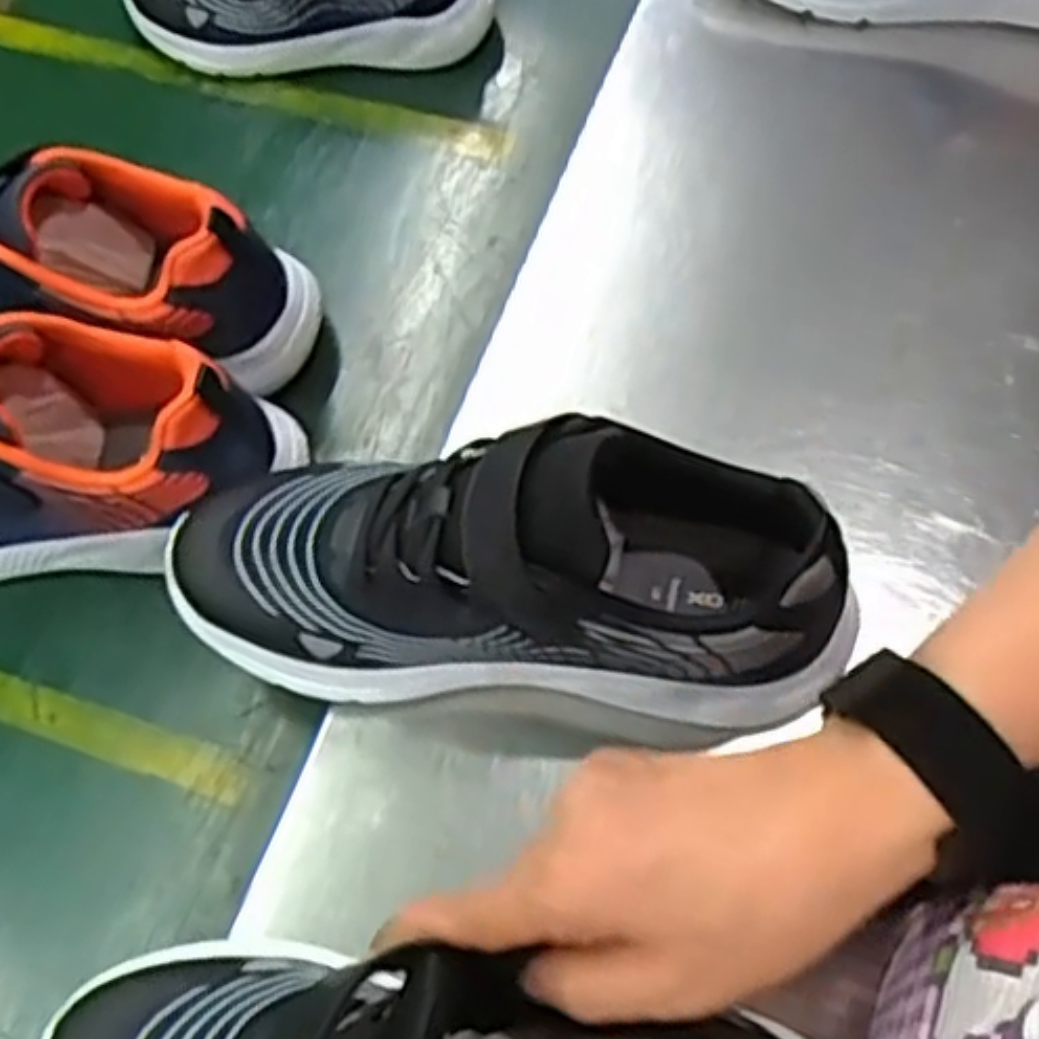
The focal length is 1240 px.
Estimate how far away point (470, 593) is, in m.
0.426
